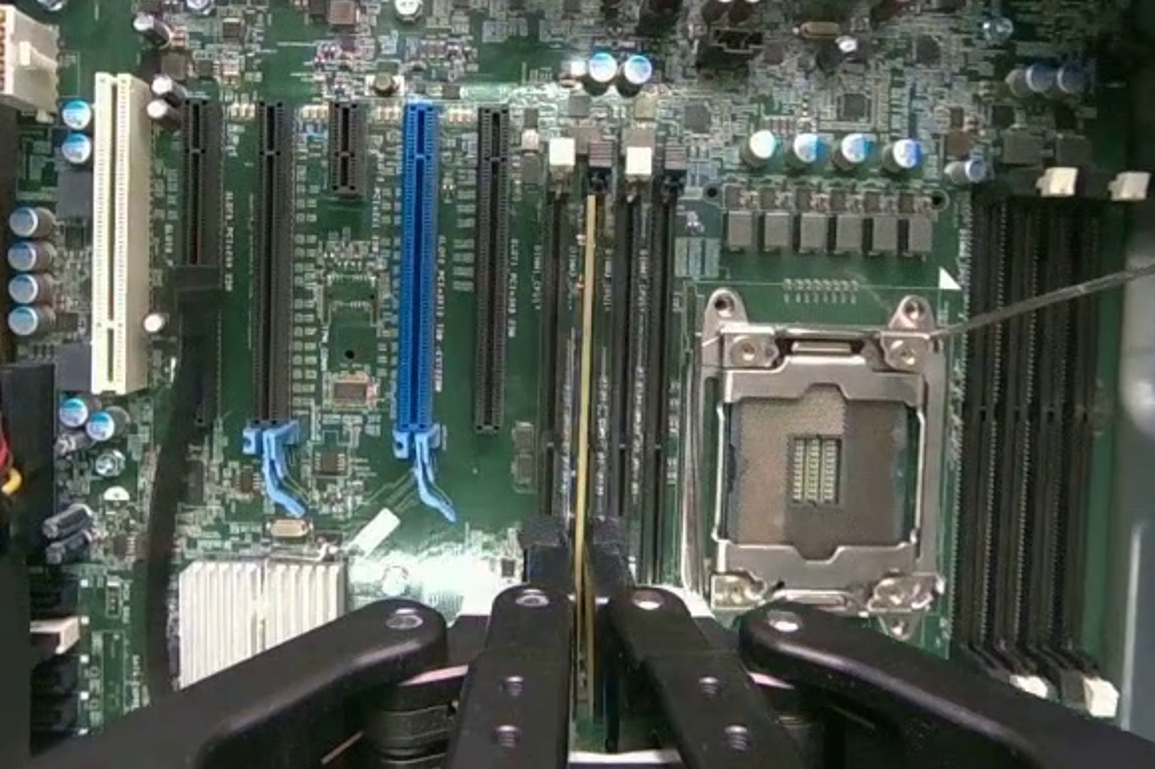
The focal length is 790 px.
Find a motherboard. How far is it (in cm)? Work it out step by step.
Position in the image: (560, 248)
Endpoints: (21, 343), (1112, 323)
Size in the image = sqrt((1112 - 21)**2 + (343 - 323)**2) = 1091 px
Actual size ~ 31.8 cm
Depth = focal length * actual size / size in the image = 790 * 31.8 / 1091 = 23.0 cm
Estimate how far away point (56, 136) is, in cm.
22.0
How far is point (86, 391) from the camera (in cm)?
21.9
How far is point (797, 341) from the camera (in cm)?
22.5
